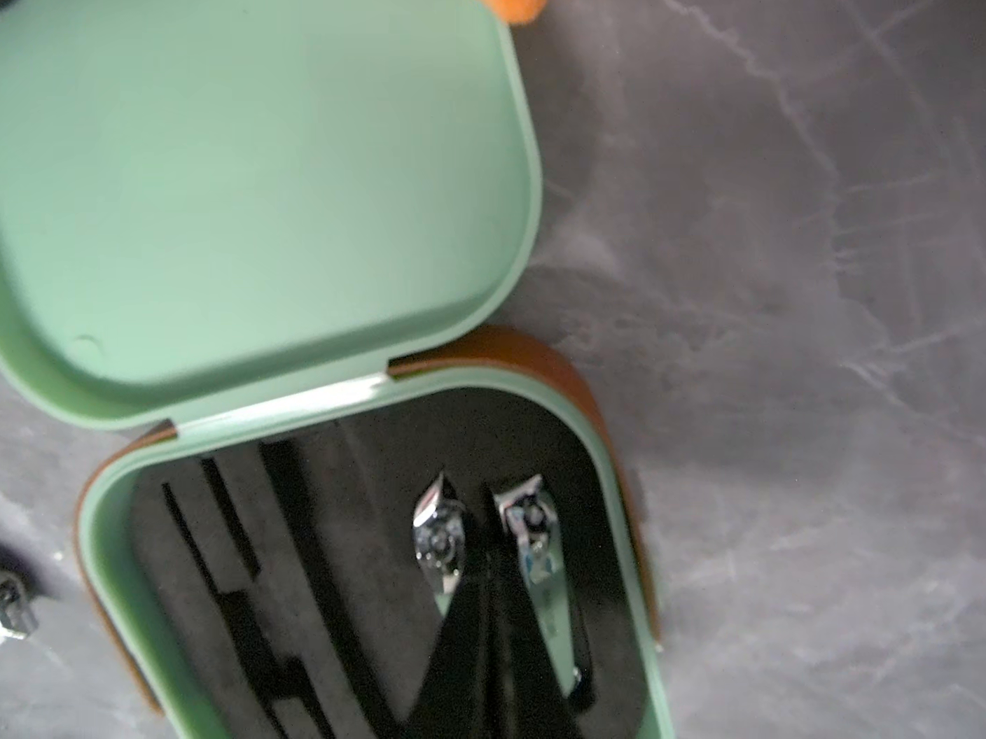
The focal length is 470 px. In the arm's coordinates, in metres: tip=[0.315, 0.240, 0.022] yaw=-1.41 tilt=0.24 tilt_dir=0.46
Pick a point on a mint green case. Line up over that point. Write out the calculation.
Mint green case: pixel (225, 157)
Spot straight below the gripper: (472, 539)
Error right in the picture: about -0.046 m
Error up in the picture: about 0.076 m
Picture right, in the arm's axes = (cos(yaw), sin(yaw)) = (cos(-1.41), sin(-1.41)) = (0.160, -0.987)
Picture up, in the arm's axes = (-sin(yaw), cos(yaw)) = (0.987, 0.160)
Move = error right * picture right + error up * picture up = -0.046 * (0.160, -0.987) + 0.076 * (0.987, 0.160) = (0.068, 0.058) m
Target = tip + move = (0.315, 0.240) + (0.068, 0.058) = (0.383, 0.298) m
Length of the move = sqrt(0.068^2 + 0.058^2) = 0.089 m
Lined up before moving (within 0.02 m)? 0.089 >= 0.02, so no
